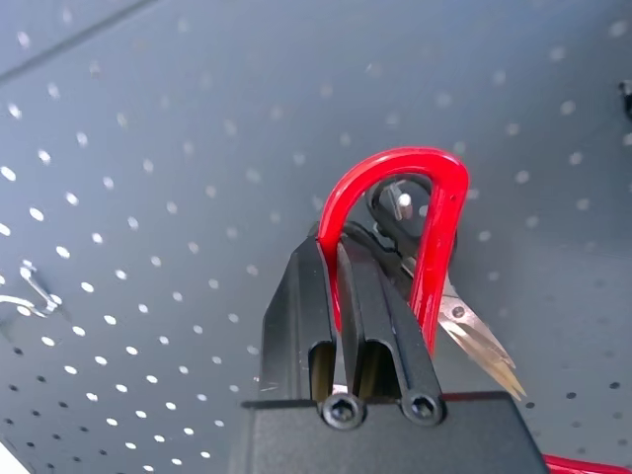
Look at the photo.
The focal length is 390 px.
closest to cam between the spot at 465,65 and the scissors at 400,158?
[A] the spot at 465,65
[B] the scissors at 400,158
B
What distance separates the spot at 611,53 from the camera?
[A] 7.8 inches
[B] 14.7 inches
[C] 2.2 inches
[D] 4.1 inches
A
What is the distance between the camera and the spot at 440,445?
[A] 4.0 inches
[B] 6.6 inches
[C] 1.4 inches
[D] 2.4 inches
D
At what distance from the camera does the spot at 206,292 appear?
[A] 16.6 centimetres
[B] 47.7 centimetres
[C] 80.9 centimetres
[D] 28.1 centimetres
D
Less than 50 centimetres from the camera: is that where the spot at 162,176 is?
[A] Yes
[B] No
A
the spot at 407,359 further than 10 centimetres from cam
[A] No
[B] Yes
A
